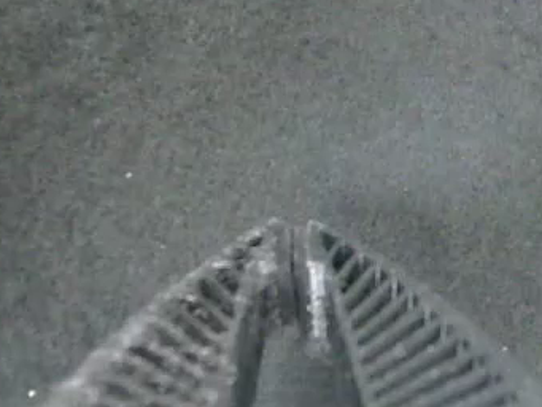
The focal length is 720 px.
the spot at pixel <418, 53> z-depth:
161 millimetres.
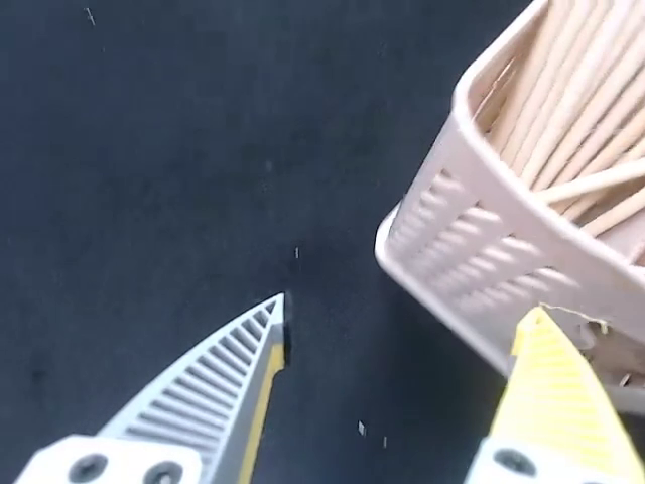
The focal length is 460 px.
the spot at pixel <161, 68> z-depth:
312 millimetres.
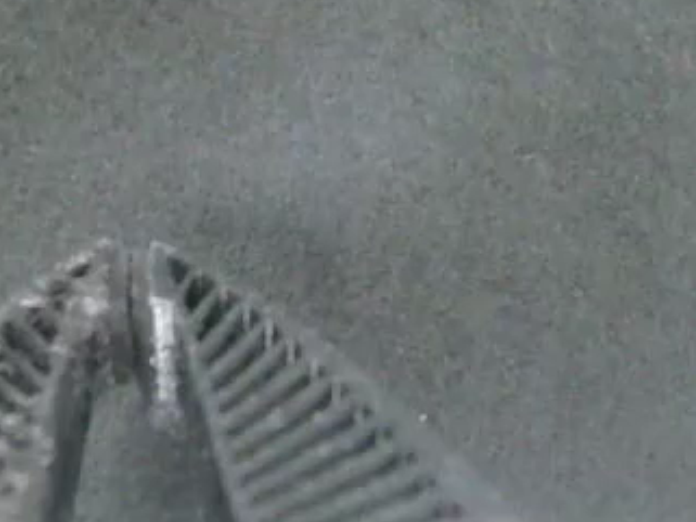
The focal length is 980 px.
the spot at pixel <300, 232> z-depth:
160 millimetres.
